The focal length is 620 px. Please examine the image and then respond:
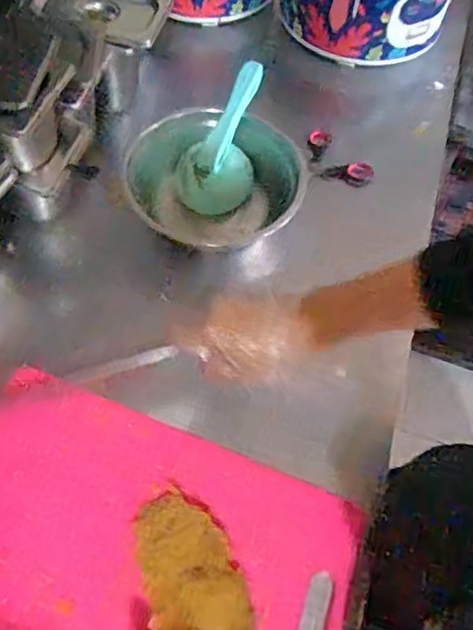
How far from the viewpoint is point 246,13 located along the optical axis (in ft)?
3.041

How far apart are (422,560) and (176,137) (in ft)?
1.678

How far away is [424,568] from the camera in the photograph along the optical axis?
1.834 feet

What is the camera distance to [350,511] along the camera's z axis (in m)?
0.586

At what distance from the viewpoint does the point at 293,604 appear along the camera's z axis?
0.555 meters

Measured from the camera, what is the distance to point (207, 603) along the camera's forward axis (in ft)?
1.707

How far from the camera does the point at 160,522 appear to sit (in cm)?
54.8

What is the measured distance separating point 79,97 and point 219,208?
0.212 m

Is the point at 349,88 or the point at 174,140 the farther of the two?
the point at 349,88

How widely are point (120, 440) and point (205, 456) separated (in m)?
0.081

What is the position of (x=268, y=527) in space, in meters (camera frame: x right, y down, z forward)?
(0.026, 0.177, 0.579)

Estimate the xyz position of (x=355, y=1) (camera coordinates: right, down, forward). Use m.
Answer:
(0.171, -0.446, 0.824)

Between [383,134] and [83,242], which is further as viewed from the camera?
[383,134]

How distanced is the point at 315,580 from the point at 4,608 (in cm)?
25.3

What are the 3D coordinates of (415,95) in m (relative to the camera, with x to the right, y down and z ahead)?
(0.293, -0.360, 0.975)

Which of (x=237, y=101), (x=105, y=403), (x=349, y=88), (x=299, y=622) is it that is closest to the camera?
(x=299, y=622)

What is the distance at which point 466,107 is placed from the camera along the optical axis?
99.9 cm

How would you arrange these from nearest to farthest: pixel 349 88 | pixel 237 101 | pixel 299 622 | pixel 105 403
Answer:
pixel 299 622, pixel 105 403, pixel 237 101, pixel 349 88

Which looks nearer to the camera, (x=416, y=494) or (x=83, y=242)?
(x=416, y=494)

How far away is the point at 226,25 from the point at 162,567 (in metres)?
0.771

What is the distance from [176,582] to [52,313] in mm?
361

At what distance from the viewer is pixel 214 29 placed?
3.048 feet

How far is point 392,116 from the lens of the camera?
0.986 meters
